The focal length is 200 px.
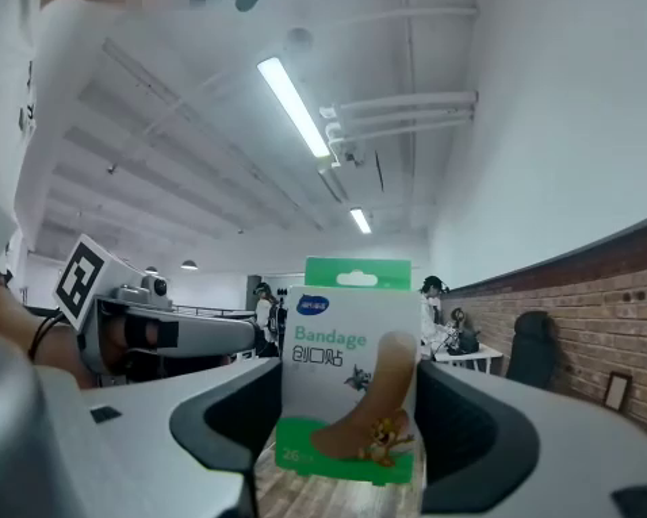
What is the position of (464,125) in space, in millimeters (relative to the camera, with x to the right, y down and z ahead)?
(1356, -1356, 1495)

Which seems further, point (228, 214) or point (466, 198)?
point (228, 214)

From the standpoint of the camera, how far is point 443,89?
1389 mm

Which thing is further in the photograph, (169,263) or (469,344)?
(169,263)

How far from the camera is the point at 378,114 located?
1571 mm

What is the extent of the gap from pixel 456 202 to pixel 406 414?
278.8 centimetres

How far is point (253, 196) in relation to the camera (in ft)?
13.762

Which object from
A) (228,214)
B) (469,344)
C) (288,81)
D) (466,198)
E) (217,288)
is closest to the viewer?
(288,81)

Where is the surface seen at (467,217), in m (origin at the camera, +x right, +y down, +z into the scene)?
(1.572, -0.475, 1.866)

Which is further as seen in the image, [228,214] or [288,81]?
[228,214]

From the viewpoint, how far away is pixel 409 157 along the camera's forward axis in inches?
97.56

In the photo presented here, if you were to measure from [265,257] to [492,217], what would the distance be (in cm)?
533.5

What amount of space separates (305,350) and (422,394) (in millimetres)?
55

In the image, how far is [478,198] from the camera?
59.53 inches

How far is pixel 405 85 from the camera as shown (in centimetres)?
154.5

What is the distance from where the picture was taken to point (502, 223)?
1116mm

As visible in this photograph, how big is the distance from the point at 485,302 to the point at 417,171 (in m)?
2.097

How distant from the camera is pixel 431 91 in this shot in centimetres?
144.6

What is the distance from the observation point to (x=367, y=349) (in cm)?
8.2

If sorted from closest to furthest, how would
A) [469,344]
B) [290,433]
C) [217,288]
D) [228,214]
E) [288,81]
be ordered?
[290,433] → [288,81] → [469,344] → [228,214] → [217,288]

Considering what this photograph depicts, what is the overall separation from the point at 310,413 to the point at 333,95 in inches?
97.96

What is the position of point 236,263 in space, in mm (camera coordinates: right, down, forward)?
(-2512, 112, 5698)

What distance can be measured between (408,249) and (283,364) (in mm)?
5208
